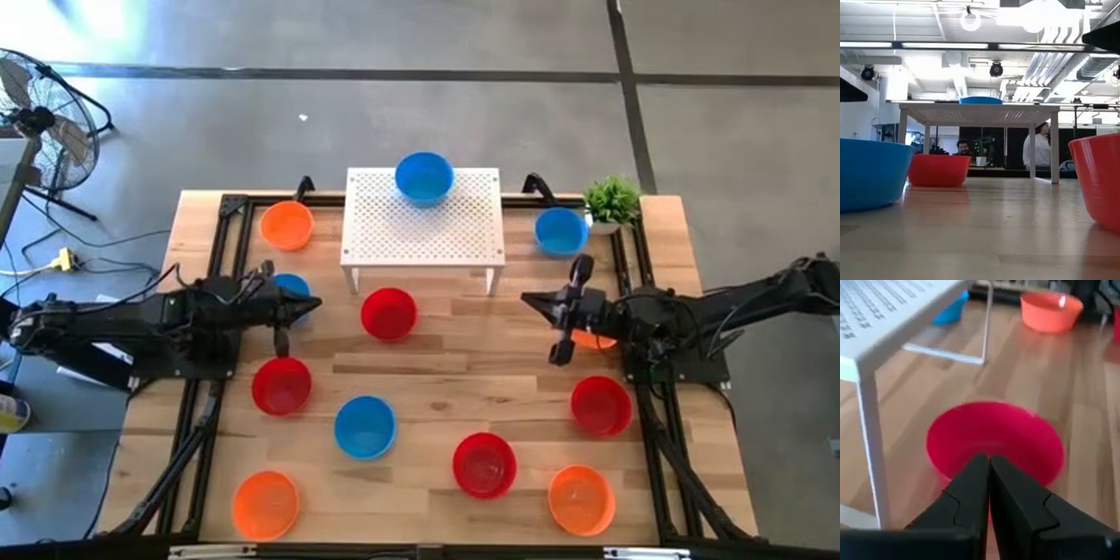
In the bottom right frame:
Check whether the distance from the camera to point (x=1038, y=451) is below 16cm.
No.

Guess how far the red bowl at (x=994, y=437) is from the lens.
32.4cm.

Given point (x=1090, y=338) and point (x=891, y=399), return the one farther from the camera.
Point (x=1090, y=338).

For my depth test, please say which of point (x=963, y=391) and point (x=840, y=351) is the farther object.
Point (x=963, y=391).

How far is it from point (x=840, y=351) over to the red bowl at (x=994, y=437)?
20.2cm.

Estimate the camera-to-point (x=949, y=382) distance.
42.3cm.

